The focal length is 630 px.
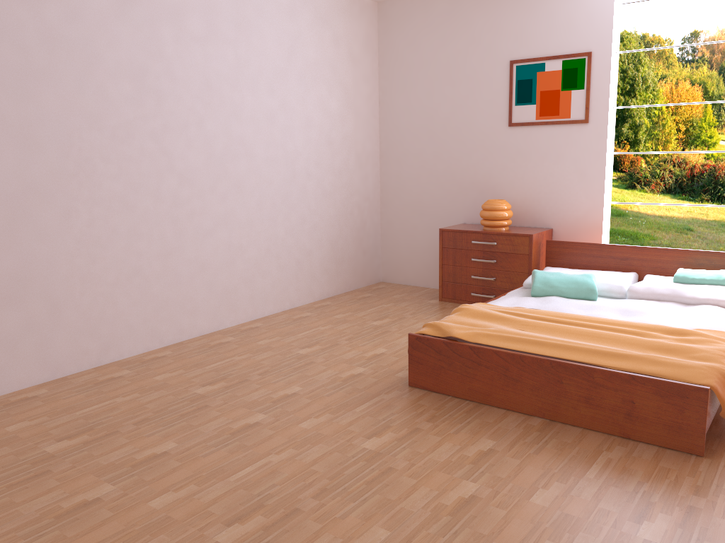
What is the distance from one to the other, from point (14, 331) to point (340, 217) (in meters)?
2.86

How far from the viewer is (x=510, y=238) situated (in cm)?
486

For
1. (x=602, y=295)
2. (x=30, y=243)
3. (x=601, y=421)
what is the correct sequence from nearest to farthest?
(x=601, y=421)
(x=30, y=243)
(x=602, y=295)

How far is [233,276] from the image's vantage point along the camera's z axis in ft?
15.2

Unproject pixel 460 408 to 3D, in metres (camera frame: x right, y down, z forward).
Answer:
(0.48, 0.68, 3.10)

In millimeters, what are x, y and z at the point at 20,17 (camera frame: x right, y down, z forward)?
(-1786, -1331, 3283)

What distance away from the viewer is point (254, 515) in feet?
7.26

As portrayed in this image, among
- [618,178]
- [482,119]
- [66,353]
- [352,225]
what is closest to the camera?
[66,353]

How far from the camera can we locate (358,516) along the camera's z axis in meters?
2.19

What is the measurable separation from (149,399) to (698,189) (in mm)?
5542

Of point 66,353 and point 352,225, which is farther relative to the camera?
point 352,225

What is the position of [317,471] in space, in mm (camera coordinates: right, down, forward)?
(-180, 800, 2511)

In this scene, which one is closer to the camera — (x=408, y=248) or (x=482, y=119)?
(x=482, y=119)

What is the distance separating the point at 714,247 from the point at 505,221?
2.67 metres

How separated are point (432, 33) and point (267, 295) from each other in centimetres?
266

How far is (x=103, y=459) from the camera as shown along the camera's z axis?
2640 mm

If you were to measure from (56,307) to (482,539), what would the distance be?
2716 mm

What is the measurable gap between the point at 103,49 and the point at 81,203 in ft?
2.99

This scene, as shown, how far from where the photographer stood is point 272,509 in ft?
7.37

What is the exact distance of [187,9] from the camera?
161 inches

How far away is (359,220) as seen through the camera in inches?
228

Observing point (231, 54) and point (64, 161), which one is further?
point (231, 54)

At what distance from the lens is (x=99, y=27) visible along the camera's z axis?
11.9ft
